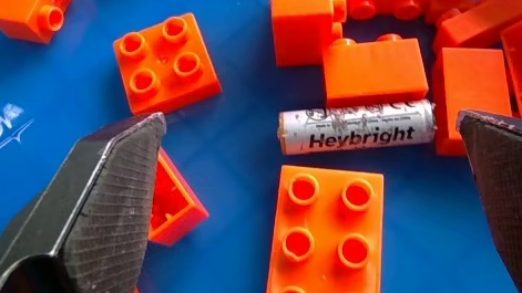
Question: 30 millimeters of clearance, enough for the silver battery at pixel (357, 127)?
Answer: Yes

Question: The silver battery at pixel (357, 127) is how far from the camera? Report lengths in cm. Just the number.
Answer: 13.8

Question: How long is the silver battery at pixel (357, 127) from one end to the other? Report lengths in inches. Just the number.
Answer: 1.9

